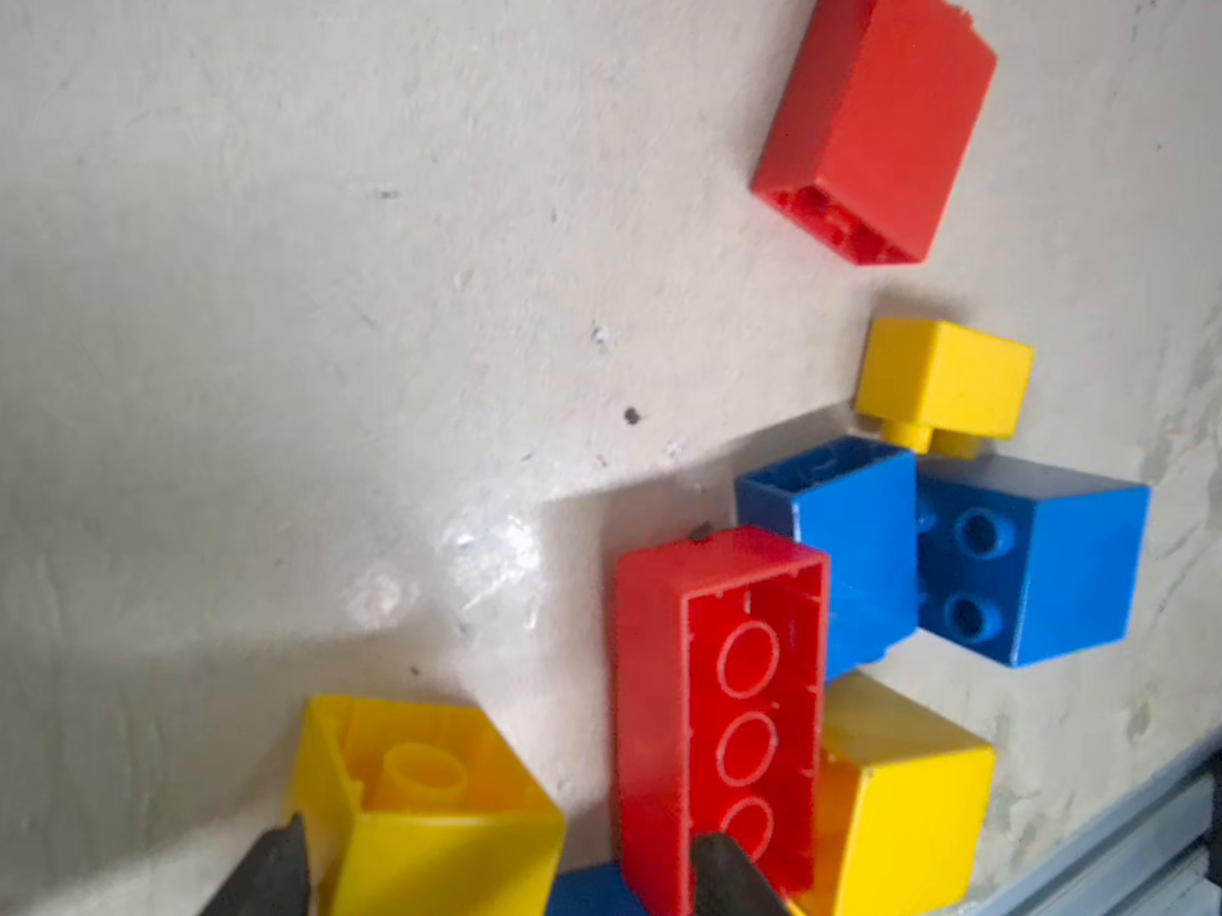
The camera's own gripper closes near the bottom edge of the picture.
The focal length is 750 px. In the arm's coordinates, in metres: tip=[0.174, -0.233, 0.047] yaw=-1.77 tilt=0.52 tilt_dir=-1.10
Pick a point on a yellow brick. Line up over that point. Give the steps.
Yellow brick: pixel (431, 823)
Going straight down, the gripper lands at: (483, 865)
Error right in the image ≈ -0.007 m
Error up in the image ≈ 0.008 m
Image right, in the arm's axes = (cos(yaw), sin(yaw)) = (cos(-1.77), sin(-1.77)) = (-0.198, -0.980)
Image up, in the arm's axes = (-sin(yaw), cos(yaw)) = (0.980, -0.198)
Move = error right × image right + error up × image up = -0.007 × (-0.198, -0.980) + 0.008 × (0.980, -0.198) = (0.009, 0.005) m
Goal = tip + move = (0.174, -0.233) + (0.009, 0.005) = (0.183, -0.228) m
Distance to move = √(0.009² + 0.005²) = 0.010 m
Lined up before moving (within 0.02 m)? 0.010 < 0.02, so yes
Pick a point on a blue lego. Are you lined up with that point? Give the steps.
Blue lego: pixel (1030, 532)
Going straight down, the gripper lands at: (483, 865)
Error right in the image ≈ 0.113 m
Error up in the image ≈ 0.029 m
Image right, in the arm's axes = (cos(yaw), sin(yaw)) = (cos(-1.77), sin(-1.77)) = (-0.198, -0.980)
Image up, in the arm's axes = (-sin(yaw), cos(yaw)) = (0.980, -0.198)
Move = error right × image right + error up × image up = 0.113 × (-0.198, -0.980) + 0.029 × (0.980, -0.198) = (0.006, -0.116) m
Goal = tip + move = (0.174, -0.233) + (0.006, -0.116) = (0.180, -0.349) m
Distance to move = √(0.006² + (-0.116)²) = 0.116 m
Lined up (within 0.02 m)? 0.116 ≥ 0.02, so no
